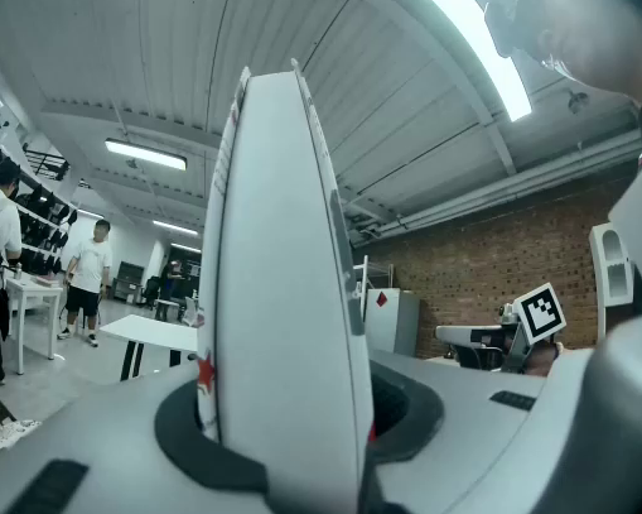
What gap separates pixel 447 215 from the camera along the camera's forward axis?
8.061 ft

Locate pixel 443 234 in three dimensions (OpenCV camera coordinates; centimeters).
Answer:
(182.8, -33.2, 266.3)

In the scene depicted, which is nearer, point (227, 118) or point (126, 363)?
point (126, 363)

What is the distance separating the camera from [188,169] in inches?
100.80

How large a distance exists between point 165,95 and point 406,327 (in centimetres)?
400.0

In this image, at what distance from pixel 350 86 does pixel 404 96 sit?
49.4 centimetres

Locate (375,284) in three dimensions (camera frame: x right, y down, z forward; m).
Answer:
(1.002, 0.507, 3.493)

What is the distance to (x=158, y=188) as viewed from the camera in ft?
9.778

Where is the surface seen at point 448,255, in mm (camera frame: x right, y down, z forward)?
(1819, -17, 2535)

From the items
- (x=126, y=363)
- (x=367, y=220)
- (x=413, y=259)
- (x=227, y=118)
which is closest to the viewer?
(x=126, y=363)

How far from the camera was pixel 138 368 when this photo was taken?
109.8 centimetres

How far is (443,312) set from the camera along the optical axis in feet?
7.867

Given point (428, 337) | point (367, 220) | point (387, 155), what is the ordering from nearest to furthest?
point (387, 155) < point (428, 337) < point (367, 220)

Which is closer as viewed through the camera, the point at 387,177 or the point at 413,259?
the point at 387,177

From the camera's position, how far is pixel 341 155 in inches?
87.83

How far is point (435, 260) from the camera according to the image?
2685 mm

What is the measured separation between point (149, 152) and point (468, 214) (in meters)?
4.251

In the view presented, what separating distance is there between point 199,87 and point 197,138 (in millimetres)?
620

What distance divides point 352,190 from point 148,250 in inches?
209.56

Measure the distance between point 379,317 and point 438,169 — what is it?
2.069 m

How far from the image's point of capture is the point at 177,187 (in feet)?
10.122

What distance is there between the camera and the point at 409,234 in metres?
3.178

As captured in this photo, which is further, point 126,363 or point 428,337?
point 428,337
